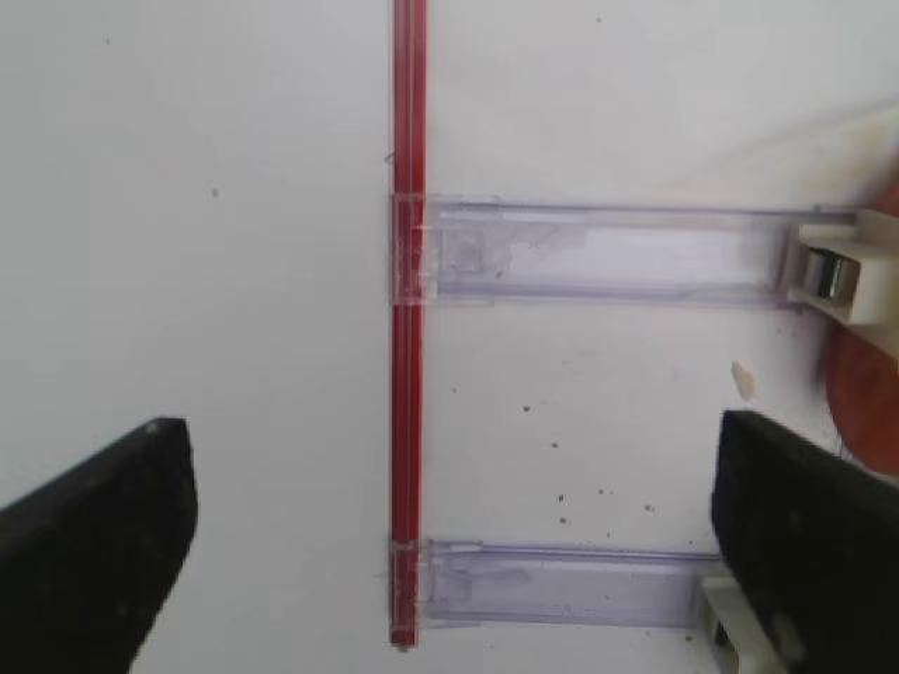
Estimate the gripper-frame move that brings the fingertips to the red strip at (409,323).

Left by 1.5 centimeters, down by 2.6 centimeters and forward by 12.5 centimeters

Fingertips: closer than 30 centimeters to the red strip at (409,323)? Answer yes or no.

Yes

